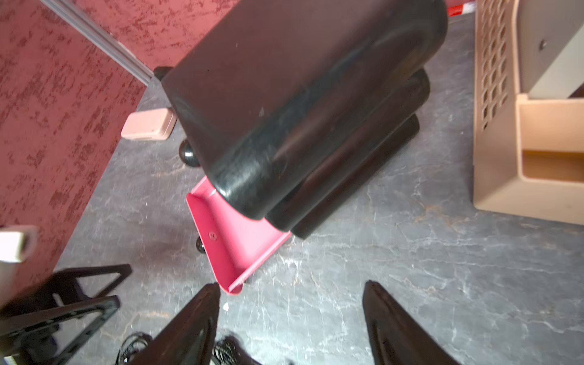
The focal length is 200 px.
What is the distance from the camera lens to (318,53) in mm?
141

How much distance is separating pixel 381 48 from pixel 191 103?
0.154 meters

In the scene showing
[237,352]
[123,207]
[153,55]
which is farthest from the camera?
[153,55]

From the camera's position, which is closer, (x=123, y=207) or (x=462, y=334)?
(x=462, y=334)

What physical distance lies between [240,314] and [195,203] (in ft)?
0.578

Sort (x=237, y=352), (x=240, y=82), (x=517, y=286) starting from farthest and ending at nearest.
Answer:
(x=237, y=352) → (x=517, y=286) → (x=240, y=82)

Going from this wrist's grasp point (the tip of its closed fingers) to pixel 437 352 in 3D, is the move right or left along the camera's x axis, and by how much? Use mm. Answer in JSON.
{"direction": "right", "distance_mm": 42}

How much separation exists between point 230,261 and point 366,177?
0.741ft

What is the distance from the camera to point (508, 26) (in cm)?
20.0

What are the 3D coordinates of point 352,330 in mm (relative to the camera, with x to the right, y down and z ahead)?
(73, 161, 233)

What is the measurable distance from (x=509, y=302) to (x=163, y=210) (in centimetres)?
51.9

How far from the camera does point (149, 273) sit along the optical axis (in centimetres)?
37.6

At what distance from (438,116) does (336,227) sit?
196 millimetres

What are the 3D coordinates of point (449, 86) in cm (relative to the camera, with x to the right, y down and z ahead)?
(22.4, -12.0, 28.5)

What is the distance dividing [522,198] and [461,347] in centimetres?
14.1

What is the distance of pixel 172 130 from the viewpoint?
50.9 cm

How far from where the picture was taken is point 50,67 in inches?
19.95

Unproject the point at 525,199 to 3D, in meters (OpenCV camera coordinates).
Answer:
(0.200, 0.017, 0.173)

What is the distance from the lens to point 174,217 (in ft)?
1.322

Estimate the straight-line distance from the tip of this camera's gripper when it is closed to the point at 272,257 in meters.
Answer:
0.214

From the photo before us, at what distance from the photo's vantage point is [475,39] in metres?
0.288

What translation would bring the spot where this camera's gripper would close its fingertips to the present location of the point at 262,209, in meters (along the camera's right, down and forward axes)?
(-0.020, -0.030, 0.056)

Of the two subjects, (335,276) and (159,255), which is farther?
(159,255)

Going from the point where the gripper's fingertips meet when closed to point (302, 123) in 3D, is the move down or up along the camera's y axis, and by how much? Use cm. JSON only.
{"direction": "up", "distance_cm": 8.4}

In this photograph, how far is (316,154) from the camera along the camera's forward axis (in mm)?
148

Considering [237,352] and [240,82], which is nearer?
[240,82]

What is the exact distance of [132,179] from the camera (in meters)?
0.502
